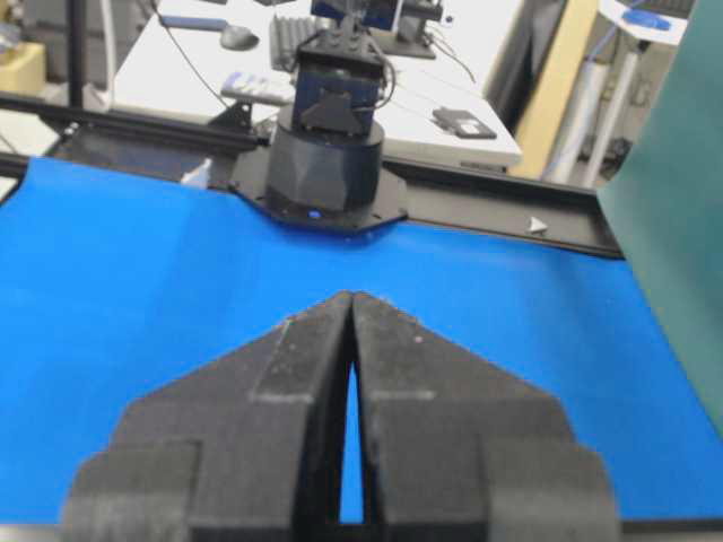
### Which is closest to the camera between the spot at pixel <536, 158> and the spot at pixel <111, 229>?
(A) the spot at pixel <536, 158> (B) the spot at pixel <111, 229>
B

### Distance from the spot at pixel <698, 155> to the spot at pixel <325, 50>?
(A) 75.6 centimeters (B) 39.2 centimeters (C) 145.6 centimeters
B

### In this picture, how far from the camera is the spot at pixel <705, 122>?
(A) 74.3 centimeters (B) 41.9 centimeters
A

